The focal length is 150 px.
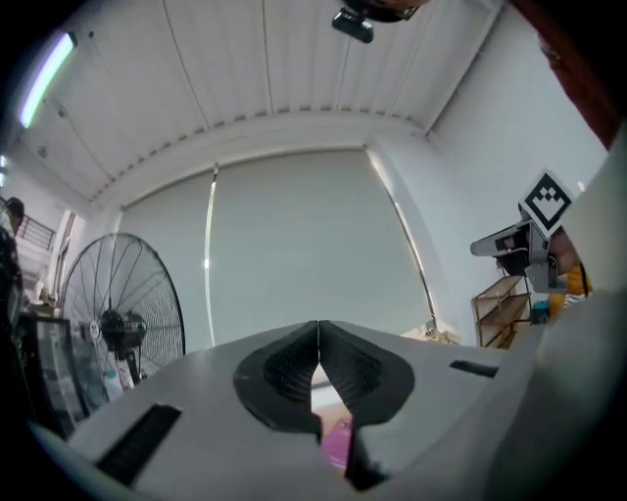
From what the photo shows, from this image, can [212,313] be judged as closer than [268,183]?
Yes

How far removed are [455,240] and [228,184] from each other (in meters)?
2.278

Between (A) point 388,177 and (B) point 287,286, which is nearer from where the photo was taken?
(B) point 287,286

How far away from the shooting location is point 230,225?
117.8 cm

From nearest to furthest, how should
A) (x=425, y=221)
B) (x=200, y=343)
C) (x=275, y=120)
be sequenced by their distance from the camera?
(x=200, y=343), (x=425, y=221), (x=275, y=120)

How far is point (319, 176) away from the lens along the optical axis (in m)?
1.432

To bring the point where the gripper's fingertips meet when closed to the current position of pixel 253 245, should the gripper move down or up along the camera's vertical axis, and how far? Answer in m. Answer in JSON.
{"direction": "up", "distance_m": 0.071}

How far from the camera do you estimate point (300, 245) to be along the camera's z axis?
1.167 metres

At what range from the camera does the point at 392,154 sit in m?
1.401

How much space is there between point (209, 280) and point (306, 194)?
111.3cm

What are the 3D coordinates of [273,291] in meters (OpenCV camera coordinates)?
(-0.308, 0.318, 1.030)

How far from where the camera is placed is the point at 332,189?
138.6 centimetres

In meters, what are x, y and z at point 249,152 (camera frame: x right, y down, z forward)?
(-0.723, -1.028, 1.366)

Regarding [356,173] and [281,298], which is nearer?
[281,298]

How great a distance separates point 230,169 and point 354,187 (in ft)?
4.414

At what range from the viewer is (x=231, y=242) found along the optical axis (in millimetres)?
1129

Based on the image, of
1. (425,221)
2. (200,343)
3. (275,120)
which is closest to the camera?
(200,343)

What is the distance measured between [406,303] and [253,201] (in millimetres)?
1601

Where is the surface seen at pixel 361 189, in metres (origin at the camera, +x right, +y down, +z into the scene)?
(0.463, -0.591, 1.423)

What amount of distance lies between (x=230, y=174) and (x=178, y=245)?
88.5 centimetres

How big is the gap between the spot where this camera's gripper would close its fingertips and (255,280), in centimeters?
106.0

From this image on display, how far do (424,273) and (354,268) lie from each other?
2.343 feet

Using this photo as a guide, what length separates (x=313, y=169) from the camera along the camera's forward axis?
57.49 inches

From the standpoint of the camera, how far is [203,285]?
99.0 centimetres

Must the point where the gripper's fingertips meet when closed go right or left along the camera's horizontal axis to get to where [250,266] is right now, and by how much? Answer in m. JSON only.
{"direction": "left", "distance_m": 0.512}

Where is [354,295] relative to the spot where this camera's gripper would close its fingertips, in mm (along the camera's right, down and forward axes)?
(274, 305, 958)

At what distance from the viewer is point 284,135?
4.377ft
